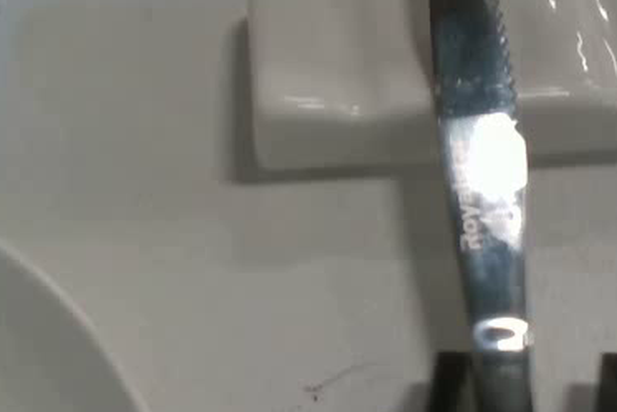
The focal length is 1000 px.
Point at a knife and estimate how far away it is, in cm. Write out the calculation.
Pixel: (480, 139)
Edges: (450, 201), (525, 192)
Size in pixels = √((525 − 450)² + (201 − 192)²) = 76 px
Real size ≈ 1.6 cm
Depth = focal length × real size / size in pixels = 1000 × 1.6 / 76 = 21.1 cm
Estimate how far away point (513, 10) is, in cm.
23.0
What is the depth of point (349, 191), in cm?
23.0
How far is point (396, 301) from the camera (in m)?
0.22
